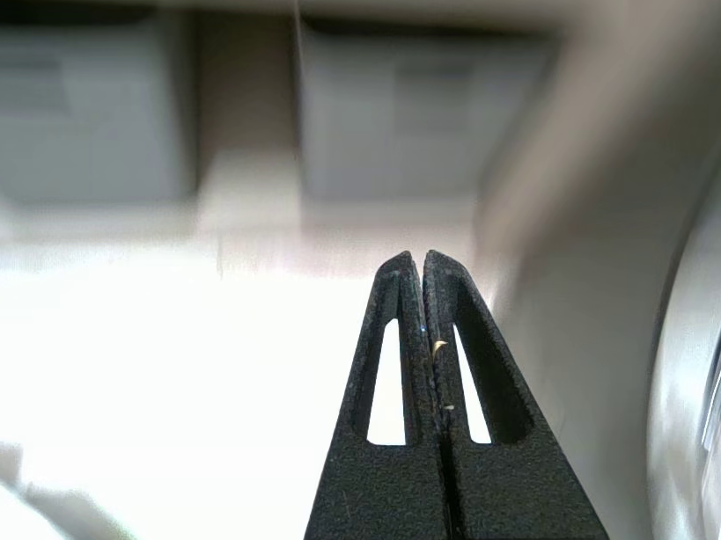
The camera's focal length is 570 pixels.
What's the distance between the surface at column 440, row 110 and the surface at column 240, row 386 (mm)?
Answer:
391 millimetres
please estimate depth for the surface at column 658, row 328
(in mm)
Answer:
414 millimetres
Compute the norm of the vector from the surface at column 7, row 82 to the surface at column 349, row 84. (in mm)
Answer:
283 millimetres
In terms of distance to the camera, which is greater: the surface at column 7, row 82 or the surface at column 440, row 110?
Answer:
the surface at column 440, row 110
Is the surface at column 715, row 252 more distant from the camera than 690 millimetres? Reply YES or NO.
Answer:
NO
